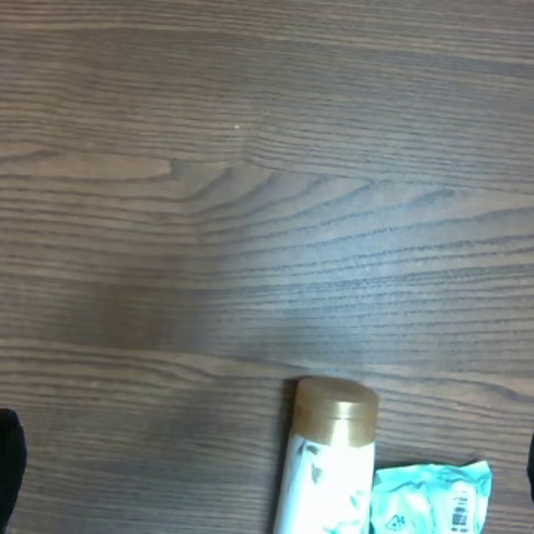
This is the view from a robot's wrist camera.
> Relative to the black-and-white barcode at (x=462, y=512), does the gripper go toward or away from it when sliding slightly right in the camera's view?
Toward
> Measuring how far the black-and-white barcode at (x=462, y=512) is from the gold cap at (x=335, y=405), with the tape's end hooked on the gold cap at (x=335, y=405), which way does the tape run across the photo: right or left?
Right
